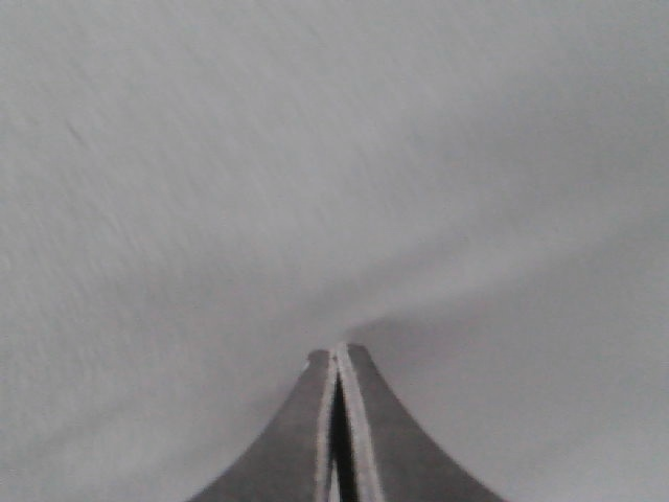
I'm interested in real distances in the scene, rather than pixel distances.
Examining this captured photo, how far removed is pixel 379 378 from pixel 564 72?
10.2 centimetres

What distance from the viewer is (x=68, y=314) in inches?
5.15

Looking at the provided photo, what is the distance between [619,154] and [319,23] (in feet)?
0.300

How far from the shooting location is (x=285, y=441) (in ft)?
0.250

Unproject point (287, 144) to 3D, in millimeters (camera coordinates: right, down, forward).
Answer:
(-13, -25, 136)

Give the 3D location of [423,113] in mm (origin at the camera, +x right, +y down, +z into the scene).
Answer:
(23, -35, 140)

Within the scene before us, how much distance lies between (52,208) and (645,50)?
164 millimetres

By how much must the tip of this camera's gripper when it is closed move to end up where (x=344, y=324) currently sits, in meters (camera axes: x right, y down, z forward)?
(0.001, -0.007, 0.034)

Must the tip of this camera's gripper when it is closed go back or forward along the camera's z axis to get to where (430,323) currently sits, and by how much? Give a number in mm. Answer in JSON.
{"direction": "forward", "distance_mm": 36}

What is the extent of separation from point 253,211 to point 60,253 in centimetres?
4.9

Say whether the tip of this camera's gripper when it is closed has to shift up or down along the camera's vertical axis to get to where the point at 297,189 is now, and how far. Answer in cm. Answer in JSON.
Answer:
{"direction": "up", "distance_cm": 4.5}

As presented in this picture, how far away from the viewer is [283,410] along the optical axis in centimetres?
8.6

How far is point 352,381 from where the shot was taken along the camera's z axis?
0.095 m

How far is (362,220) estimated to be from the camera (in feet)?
0.469

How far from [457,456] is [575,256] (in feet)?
0.234

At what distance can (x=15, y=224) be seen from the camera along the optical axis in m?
0.127

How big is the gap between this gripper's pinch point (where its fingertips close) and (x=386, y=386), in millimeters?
24

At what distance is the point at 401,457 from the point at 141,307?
8.8cm

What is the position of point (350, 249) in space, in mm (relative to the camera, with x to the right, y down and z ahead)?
(3, 3, 144)

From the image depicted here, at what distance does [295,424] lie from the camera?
0.081m

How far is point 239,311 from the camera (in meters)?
0.140

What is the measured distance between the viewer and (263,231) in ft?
0.453
